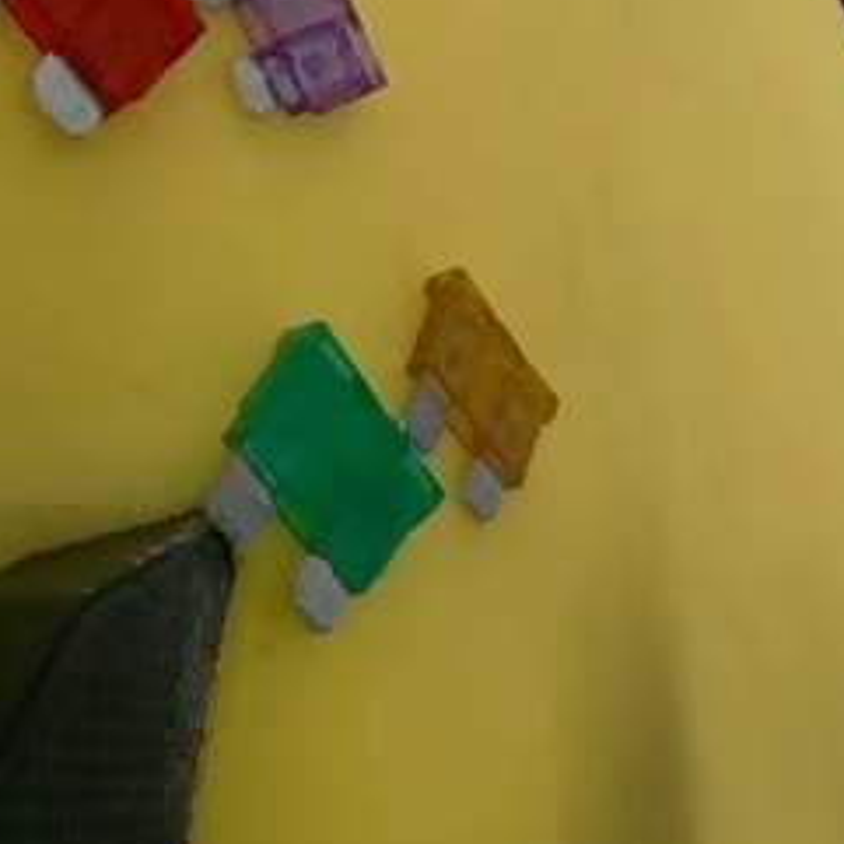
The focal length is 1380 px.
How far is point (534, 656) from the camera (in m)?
0.136
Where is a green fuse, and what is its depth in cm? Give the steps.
Location: (330, 464)
Endpoints: (246, 397), (391, 554)
Apparent span = sqrt((391 - 246)^2 + (554 - 397)^2) = 214 px
True span: about 1.8 cm
Depth = focal length * true span / apparent span = 1380 * 1.8 / 214 = 11.6 cm
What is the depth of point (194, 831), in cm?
9.1
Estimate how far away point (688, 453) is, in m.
0.188
